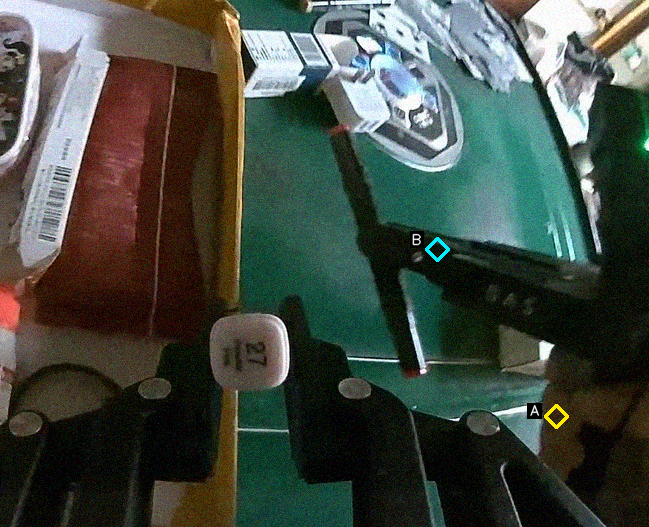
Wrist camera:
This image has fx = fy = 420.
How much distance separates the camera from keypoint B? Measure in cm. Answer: around 19.0 cm
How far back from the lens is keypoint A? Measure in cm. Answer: around 17.1 cm
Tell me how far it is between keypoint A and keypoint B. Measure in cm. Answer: around 10.2 cm
